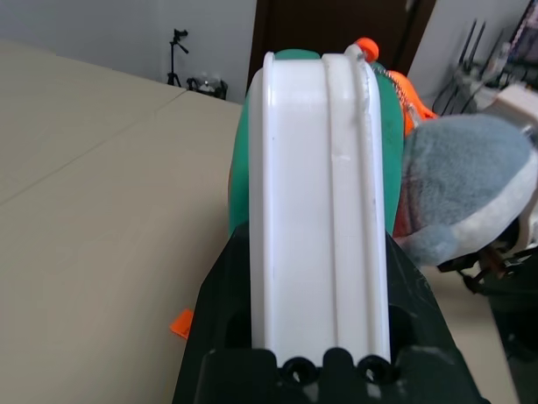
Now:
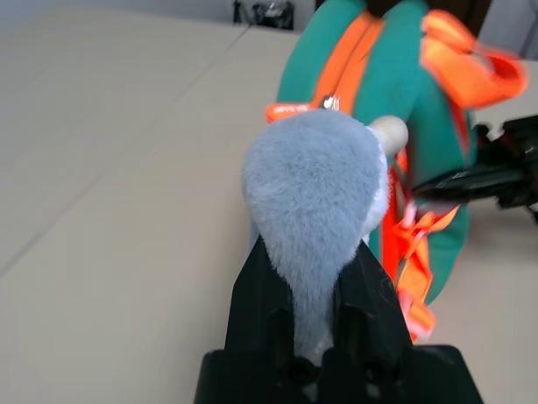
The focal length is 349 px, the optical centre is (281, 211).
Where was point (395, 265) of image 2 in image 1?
hidden
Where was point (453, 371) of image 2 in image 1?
on the gripper
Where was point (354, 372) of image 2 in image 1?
on the gripper
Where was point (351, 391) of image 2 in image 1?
on the gripper
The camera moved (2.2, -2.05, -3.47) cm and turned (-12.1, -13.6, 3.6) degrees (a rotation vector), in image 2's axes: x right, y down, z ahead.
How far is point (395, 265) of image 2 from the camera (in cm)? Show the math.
Same point in image 1: hidden, so can't triangulate
Estimated depth ~ 26.3 cm
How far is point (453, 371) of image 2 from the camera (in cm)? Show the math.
Same point in image 1: it moves with the camera, so can't triangulate
Estimated depth ~ 6.2 cm
